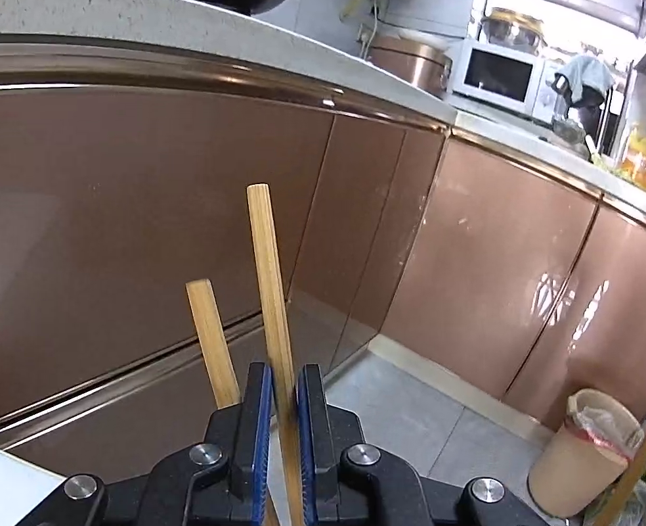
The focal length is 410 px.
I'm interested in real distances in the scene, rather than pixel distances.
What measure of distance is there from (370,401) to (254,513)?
42.85 inches

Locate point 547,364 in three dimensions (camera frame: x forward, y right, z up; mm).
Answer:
(983, 633, -277)

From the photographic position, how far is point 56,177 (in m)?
0.253

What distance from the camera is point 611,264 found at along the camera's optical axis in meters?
0.841

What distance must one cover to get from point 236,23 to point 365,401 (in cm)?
99.9

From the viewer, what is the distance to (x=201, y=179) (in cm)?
38.5

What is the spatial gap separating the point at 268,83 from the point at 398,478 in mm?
411

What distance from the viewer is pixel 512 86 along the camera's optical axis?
1302mm

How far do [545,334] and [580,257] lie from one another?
0.759ft

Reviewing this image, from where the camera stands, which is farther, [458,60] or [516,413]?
[458,60]

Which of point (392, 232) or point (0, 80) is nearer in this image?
point (0, 80)

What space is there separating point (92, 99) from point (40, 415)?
0.303 m

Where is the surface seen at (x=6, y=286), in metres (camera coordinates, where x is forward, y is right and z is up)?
(0.246, -0.247, -0.018)

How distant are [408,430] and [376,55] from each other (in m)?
1.236

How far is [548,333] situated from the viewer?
96.8 cm

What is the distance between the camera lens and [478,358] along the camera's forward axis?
1.102 m

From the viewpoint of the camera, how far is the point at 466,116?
972 millimetres

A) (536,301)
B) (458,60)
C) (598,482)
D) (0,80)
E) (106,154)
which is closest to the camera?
(0,80)

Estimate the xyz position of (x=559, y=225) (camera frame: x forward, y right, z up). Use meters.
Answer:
(0.902, 0.603, 0.095)

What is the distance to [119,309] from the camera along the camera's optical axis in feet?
1.191

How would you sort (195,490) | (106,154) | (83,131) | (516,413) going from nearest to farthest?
(195,490) → (83,131) → (106,154) → (516,413)

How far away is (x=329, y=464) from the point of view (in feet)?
0.247
